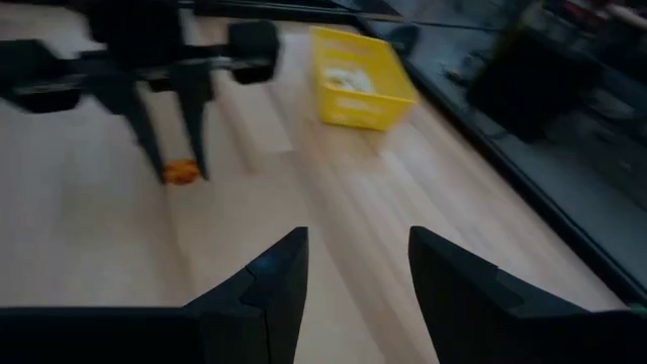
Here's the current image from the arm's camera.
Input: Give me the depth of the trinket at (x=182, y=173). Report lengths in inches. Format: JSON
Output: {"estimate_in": 9}
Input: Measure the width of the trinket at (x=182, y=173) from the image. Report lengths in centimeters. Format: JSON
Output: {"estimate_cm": 2}
